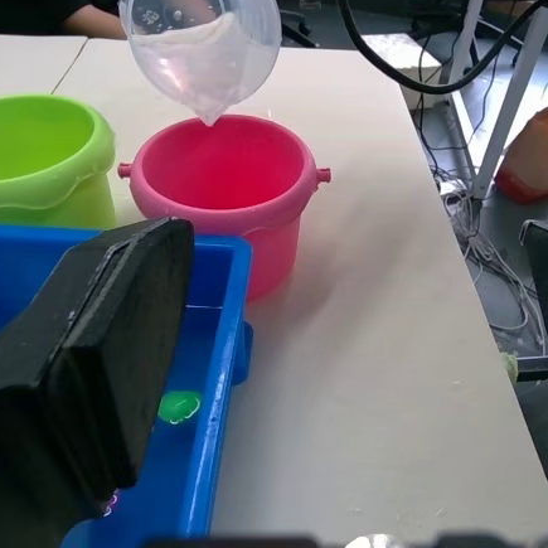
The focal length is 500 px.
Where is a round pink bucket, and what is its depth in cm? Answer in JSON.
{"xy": [239, 175], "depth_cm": 36.8}
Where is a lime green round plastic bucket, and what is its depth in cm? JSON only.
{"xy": [52, 175], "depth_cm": 29.9}
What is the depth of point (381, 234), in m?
0.412
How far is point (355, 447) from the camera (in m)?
0.269
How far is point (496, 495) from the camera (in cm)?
25.5
